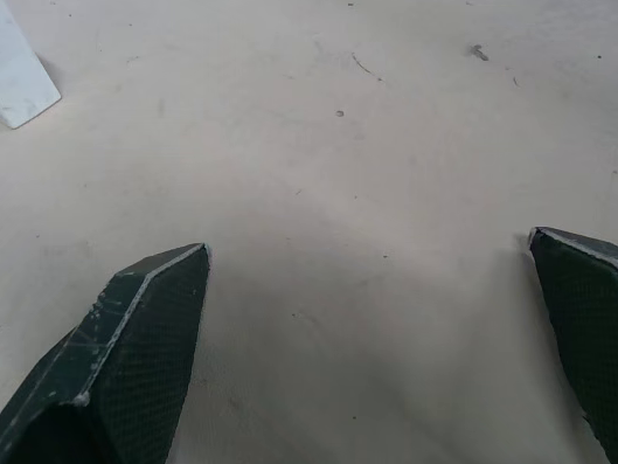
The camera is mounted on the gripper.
(1) How far off is the surface at <0, 281> from whoever took this picture? Round it. Write numbers in words.
Solution: eleven centimetres
(2) What distance is the surface at <40, 284> from the camera at? Round it. Write numbers in words.
Solution: eleven centimetres
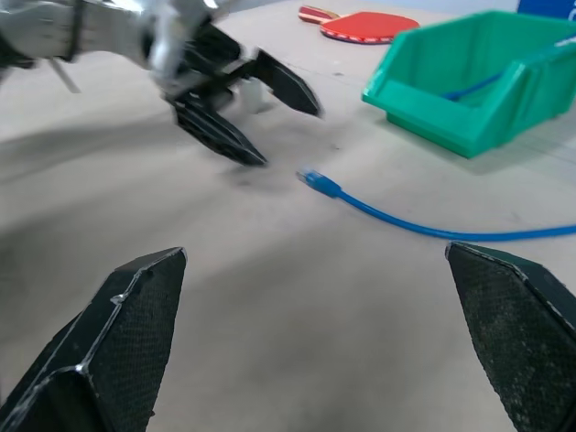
(3) How far off is the surface at <258, 240> from whoever took this picture? Round it. Write numbers in words.
Solution: twenty-two centimetres
(4) What distance is the surface at <367, 403> from the camera at? Round it. Write numbers in words.
Solution: fourteen centimetres
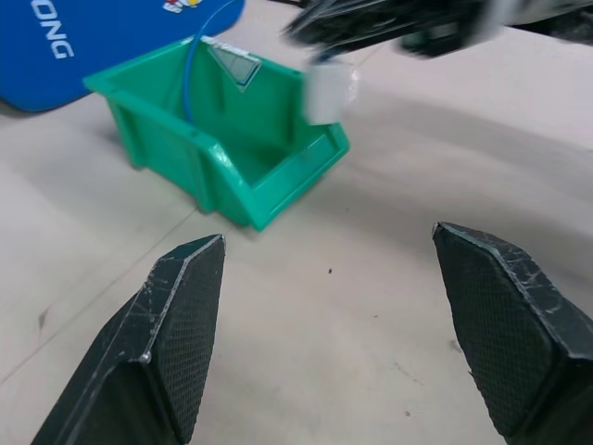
(5) How far off is the surface at <326, 144> from whoever took this picture? Round it. Write numbers in words.
Solution: thirty centimetres
(6) What distance is the surface at <154, 153> from the camera at? Round it. Write numbers in words.
Solution: thirty centimetres
